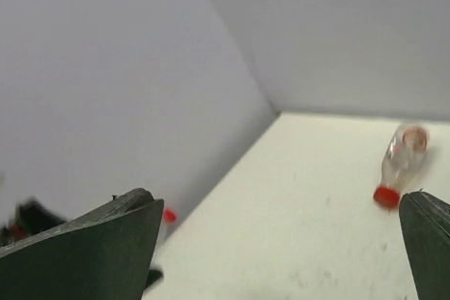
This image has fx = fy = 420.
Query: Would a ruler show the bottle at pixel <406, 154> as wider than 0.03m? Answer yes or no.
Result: Yes.
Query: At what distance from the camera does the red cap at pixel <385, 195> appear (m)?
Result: 0.646m.
